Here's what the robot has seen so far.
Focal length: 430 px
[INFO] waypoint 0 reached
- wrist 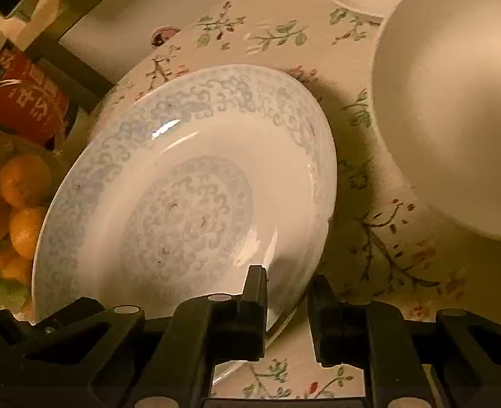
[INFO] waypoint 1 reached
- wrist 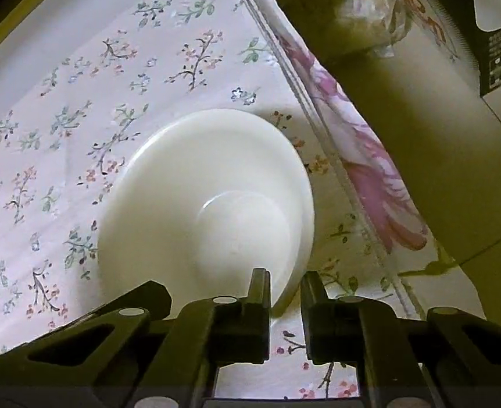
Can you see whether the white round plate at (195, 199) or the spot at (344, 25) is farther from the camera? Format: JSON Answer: {"answer": "spot at (344, 25)"}
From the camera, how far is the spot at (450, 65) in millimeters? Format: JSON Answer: {"answer_mm": 543}
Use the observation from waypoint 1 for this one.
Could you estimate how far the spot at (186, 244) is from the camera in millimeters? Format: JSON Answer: {"answer_mm": 211}
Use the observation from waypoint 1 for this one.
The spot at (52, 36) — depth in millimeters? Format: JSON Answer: {"answer_mm": 385}
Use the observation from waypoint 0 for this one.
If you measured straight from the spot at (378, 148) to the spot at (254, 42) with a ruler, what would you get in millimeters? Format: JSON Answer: {"answer_mm": 125}
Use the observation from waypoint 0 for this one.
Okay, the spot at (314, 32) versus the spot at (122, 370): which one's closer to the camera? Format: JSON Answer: {"answer": "spot at (122, 370)"}
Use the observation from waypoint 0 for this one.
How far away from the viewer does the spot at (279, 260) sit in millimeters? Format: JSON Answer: {"answer_mm": 165}
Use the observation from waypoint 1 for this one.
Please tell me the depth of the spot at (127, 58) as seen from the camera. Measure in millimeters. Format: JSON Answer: {"answer_mm": 348}
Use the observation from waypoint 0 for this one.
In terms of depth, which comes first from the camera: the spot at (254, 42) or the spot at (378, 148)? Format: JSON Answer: {"answer": "spot at (378, 148)"}
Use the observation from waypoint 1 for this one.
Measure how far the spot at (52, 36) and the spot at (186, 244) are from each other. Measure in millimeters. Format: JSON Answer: {"answer_mm": 309}
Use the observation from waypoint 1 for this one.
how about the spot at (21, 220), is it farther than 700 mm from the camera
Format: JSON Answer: {"answer": false}
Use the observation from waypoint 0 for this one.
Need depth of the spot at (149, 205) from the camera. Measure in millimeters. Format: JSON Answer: {"answer_mm": 217}
